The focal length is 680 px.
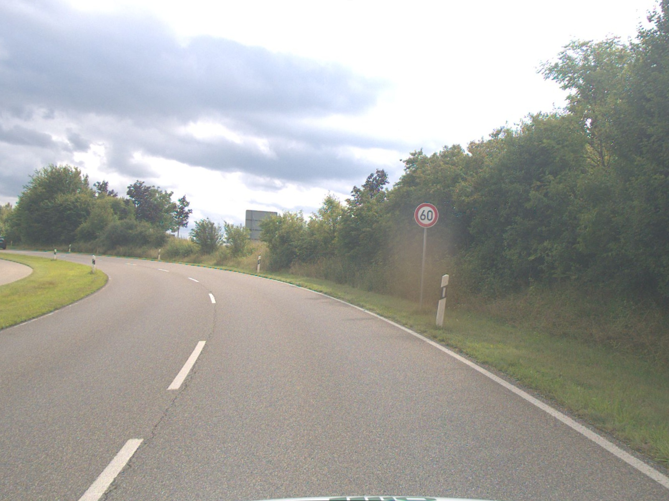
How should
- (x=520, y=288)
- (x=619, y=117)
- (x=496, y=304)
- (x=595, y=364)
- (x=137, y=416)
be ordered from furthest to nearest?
(x=520, y=288) → (x=496, y=304) → (x=619, y=117) → (x=595, y=364) → (x=137, y=416)

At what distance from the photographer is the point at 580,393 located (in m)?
6.87

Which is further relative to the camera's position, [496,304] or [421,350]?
[496,304]

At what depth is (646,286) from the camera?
12778mm

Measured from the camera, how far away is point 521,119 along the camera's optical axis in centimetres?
1786

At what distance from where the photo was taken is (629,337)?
11261 millimetres

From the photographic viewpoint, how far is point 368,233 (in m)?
30.2

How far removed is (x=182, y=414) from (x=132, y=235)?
73738 millimetres

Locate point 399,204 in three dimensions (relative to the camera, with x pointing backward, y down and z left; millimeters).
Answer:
(-25244, -1632, -2440)

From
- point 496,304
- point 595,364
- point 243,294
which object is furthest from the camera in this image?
point 243,294

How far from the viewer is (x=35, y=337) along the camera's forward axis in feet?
39.3

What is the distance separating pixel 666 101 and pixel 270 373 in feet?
24.0

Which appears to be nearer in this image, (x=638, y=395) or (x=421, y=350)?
(x=638, y=395)

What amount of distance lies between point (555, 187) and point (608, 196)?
71.5 inches

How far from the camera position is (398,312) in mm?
15860

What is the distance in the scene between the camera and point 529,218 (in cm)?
1773

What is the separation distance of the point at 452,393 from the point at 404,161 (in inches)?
728

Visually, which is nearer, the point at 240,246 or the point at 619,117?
the point at 619,117

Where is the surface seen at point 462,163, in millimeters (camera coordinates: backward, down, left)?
(-22357, -2748, -4254)

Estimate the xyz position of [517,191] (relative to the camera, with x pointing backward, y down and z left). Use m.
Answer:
(-17.40, -1.45, -4.73)

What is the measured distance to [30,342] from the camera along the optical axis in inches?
444

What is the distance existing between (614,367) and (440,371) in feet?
9.74

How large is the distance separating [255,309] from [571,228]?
25.6 ft
